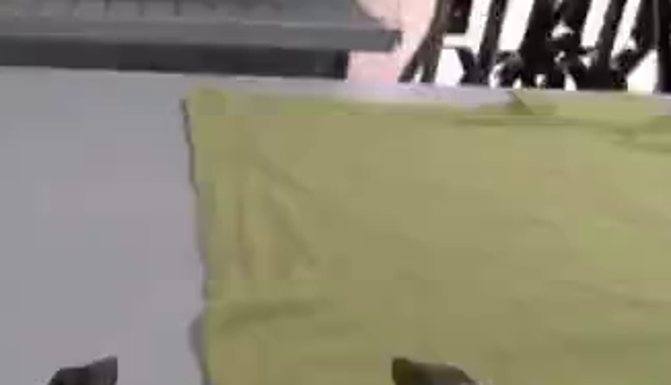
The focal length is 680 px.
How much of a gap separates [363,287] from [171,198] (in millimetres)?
129

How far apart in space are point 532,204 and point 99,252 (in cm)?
27.7

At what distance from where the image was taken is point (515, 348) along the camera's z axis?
32.0 centimetres

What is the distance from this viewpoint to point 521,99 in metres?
0.664

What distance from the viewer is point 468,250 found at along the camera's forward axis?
0.395 meters

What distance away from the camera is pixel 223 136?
0.490m

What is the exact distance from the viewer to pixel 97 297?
298mm

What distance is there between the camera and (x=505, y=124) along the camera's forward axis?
23.54 inches

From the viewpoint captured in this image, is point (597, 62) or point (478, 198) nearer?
point (478, 198)

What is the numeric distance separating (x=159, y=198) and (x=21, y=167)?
0.094 metres

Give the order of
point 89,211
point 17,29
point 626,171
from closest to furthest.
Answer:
point 89,211 → point 626,171 → point 17,29

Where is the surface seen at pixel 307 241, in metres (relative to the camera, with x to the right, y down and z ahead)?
(-0.017, 0.027, 0.376)

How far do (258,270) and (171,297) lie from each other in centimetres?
5.0

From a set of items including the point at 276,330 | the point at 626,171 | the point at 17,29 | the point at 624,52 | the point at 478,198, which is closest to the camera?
the point at 276,330

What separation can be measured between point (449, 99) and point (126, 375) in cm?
45.5

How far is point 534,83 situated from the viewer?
131.5 cm

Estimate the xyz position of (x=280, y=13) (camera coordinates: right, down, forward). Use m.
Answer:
(-0.096, -0.301, 1.152)

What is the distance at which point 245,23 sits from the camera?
1.078 meters

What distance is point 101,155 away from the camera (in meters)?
0.433

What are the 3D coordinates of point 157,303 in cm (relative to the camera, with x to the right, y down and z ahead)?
(-8.2, 5.1, 30.3)

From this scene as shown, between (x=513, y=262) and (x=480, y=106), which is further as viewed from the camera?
(x=480, y=106)

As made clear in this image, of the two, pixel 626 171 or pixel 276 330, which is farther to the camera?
pixel 626 171

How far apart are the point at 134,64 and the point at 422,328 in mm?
1187
